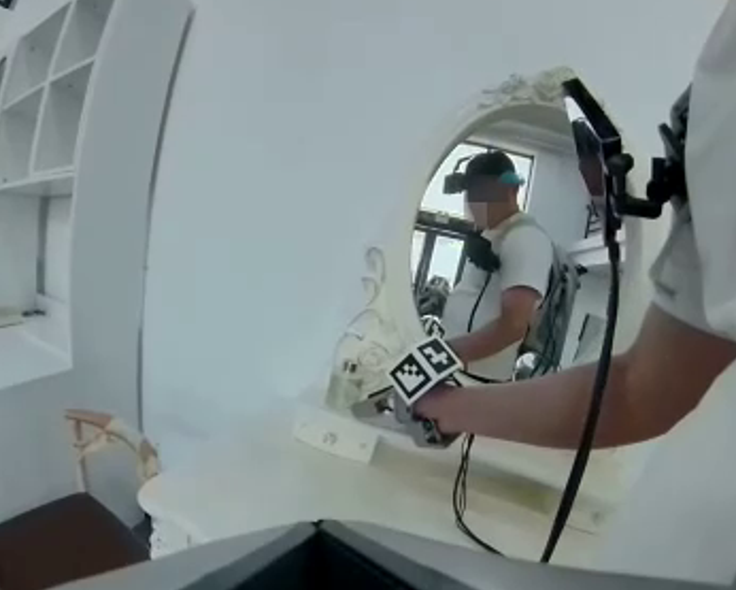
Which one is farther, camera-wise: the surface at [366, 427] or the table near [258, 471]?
Looks like the surface at [366, 427].

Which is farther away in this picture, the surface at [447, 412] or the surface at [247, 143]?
The surface at [247, 143] is deeper.

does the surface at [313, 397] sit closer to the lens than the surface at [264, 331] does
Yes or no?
yes

